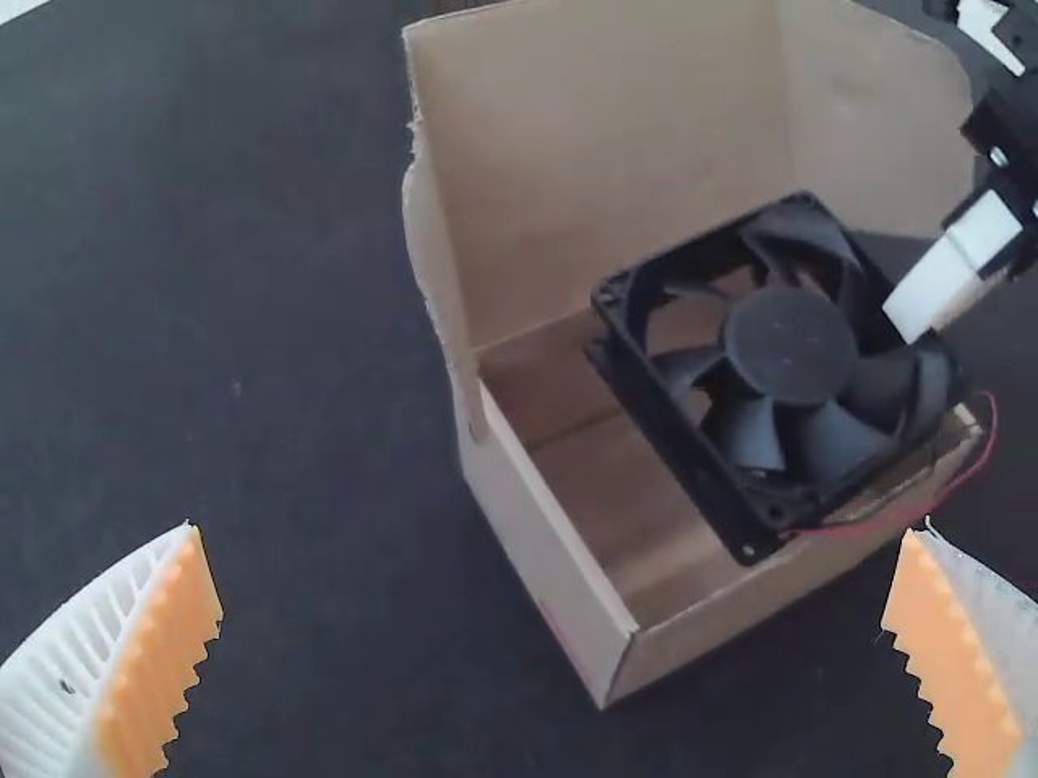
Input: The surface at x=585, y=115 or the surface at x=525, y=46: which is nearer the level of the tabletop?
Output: the surface at x=585, y=115
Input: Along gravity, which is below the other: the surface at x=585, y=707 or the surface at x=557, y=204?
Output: the surface at x=585, y=707
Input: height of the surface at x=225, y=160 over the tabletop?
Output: 0.0 inches
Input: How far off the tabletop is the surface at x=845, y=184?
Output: 5.1 inches
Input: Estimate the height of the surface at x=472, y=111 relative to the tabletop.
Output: 6.9 inches
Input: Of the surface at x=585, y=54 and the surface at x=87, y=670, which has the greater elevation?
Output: the surface at x=87, y=670
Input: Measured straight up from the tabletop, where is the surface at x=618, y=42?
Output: 7.4 inches
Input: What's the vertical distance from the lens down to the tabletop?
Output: 14.0 inches
